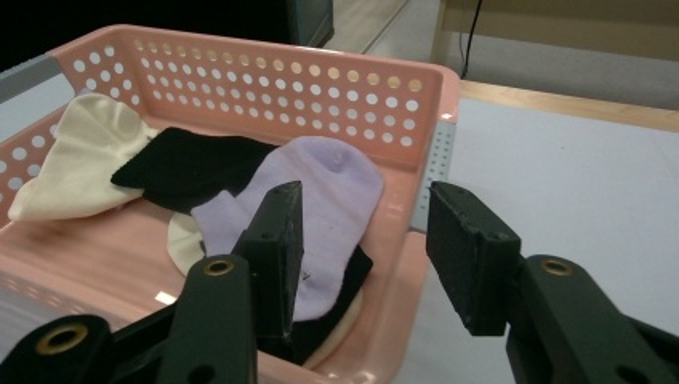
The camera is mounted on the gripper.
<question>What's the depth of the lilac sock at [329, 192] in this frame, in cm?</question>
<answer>Around 24.0 centimetres.</answer>
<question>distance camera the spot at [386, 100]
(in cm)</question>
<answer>It's 25.3 centimetres away.</answer>
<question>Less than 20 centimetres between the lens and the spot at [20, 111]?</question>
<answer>No</answer>
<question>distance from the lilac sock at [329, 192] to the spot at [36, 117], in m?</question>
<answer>Roughly 0.330 metres in a straight line.</answer>
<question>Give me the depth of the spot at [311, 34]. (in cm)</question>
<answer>It's roughly 166.2 centimetres from the lens.</answer>
